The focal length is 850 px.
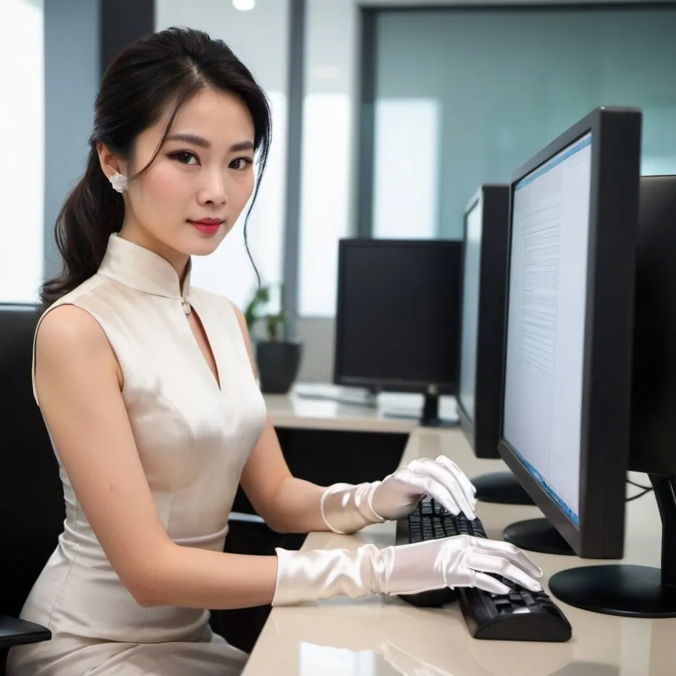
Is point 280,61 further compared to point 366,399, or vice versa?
point 280,61

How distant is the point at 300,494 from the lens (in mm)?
1203

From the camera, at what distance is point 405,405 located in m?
2.33

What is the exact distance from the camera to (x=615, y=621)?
80 centimetres

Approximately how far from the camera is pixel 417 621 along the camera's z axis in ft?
2.62

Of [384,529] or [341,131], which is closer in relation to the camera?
[384,529]

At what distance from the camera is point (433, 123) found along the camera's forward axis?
4.10m

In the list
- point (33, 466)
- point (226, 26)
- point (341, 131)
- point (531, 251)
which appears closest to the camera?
point (531, 251)

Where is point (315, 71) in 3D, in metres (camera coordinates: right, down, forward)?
(-0.10, -1.20, 3.84)

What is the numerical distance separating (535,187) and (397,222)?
317 cm

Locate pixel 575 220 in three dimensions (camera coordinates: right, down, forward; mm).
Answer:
(213, -106, 761)

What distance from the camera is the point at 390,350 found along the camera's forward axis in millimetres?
2162

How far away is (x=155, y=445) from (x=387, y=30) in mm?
3491

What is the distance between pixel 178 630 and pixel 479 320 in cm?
66

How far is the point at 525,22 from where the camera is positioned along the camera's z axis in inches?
159

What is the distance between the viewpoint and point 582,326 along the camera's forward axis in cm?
71

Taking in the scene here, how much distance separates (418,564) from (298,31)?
3.36m

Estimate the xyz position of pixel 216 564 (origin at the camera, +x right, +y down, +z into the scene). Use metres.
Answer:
(-0.13, 0.24, 0.90)

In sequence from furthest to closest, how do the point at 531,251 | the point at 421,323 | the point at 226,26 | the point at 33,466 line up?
the point at 226,26, the point at 421,323, the point at 33,466, the point at 531,251

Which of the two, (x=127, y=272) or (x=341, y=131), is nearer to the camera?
(x=127, y=272)

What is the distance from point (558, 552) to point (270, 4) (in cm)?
307

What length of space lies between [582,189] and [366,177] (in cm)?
346

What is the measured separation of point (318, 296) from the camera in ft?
12.7
